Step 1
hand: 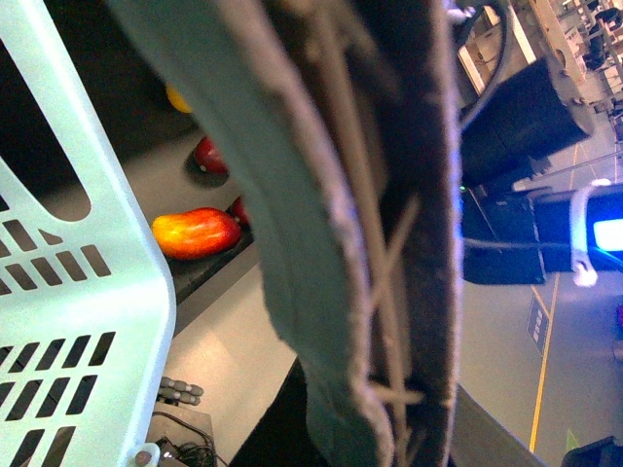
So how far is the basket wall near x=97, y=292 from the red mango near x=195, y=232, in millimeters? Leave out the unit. 286
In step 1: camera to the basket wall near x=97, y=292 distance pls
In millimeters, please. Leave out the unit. 228
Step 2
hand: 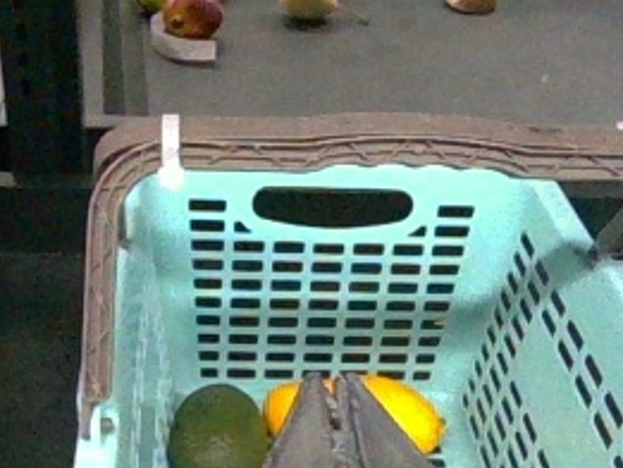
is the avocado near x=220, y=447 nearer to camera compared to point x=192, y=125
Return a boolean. False
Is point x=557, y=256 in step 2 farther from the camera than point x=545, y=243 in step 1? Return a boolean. True
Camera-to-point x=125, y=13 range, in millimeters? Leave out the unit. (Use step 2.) 1288
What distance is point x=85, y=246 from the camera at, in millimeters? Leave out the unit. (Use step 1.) 215
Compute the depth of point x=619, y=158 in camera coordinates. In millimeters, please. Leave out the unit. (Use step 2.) 425
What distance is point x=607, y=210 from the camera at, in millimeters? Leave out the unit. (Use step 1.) 223
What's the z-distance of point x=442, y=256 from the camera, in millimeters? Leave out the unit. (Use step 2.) 646
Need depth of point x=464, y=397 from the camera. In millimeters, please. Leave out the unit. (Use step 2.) 681
